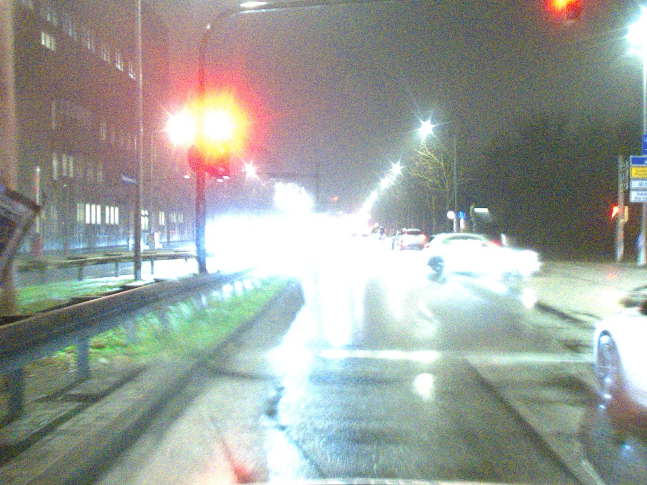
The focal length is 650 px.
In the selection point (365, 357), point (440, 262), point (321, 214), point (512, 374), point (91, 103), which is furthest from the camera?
point (91, 103)

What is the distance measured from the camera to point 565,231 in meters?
54.5

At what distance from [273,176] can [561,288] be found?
108 feet

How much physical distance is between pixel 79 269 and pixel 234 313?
8.01 metres

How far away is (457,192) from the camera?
55515 millimetres

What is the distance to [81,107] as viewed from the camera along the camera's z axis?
62.2 metres

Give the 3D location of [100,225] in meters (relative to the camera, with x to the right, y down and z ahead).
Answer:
(-20.99, -1.55, 62.66)

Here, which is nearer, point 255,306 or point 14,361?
point 14,361

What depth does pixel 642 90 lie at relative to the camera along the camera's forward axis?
28.1 metres

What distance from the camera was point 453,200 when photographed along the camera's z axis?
55.6 m

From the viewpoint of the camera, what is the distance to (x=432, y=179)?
59807mm

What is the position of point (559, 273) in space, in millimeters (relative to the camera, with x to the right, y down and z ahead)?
(8773, 1095, 23852)

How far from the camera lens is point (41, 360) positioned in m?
4.55

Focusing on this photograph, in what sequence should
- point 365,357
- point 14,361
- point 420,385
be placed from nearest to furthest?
point 14,361 → point 420,385 → point 365,357

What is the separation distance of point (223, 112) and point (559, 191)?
58581mm

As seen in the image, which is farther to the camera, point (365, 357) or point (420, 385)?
point (365, 357)

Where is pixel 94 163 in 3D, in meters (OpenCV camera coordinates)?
(-21.04, -6.88, 60.96)

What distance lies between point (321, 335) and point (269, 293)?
5.03 m

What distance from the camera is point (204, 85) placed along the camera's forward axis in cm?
1216

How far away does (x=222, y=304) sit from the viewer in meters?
12.5

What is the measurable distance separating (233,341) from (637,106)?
25255 millimetres

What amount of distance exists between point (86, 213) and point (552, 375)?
57.6 meters

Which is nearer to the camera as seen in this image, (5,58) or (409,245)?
(5,58)
